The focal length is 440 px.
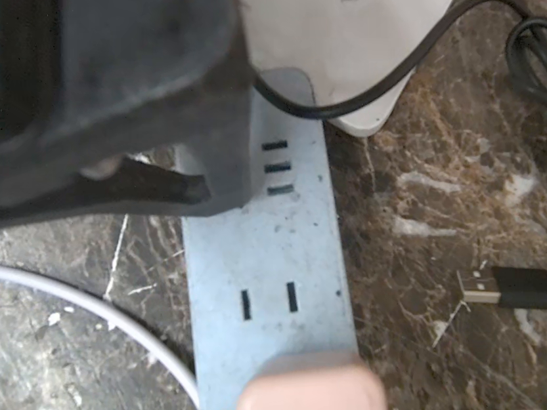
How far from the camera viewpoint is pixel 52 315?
0.502 ft

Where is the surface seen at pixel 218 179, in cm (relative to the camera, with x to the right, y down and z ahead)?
(-1.1, -0.5, 9.7)

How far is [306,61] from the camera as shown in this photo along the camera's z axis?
153 millimetres

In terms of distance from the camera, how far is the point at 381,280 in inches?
6.00

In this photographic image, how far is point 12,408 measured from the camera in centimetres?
14.8

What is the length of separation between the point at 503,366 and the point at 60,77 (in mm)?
156

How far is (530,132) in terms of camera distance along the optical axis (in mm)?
161

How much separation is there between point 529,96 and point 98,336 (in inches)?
6.68

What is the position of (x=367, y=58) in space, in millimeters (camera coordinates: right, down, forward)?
(34, -48, 153)

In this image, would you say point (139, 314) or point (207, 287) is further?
point (139, 314)

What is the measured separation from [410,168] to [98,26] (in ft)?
0.423

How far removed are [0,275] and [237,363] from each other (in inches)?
3.49

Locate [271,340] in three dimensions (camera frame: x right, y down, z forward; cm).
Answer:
(0.0, 3.4, 11.9)

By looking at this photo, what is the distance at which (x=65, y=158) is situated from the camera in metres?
0.054

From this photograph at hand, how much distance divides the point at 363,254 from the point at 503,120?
0.074 metres

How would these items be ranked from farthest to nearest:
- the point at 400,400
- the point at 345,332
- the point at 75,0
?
the point at 400,400 > the point at 345,332 > the point at 75,0

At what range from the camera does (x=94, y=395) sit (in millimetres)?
148

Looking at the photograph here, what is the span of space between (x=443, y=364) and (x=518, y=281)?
37 mm

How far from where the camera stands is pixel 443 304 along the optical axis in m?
0.150

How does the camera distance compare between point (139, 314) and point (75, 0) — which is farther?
point (139, 314)

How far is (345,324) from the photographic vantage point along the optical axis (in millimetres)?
117

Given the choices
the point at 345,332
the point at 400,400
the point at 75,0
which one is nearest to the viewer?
the point at 75,0

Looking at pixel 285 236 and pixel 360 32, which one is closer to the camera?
pixel 285 236
